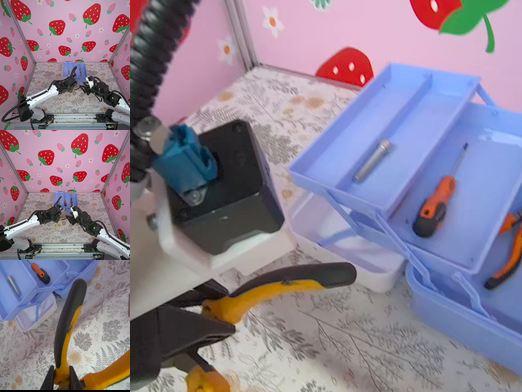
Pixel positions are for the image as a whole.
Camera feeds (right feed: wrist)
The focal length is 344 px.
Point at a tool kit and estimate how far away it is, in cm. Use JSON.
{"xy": [517, 343], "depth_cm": 27.9}
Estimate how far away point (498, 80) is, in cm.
55.1
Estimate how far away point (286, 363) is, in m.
0.37
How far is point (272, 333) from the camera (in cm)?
39.9
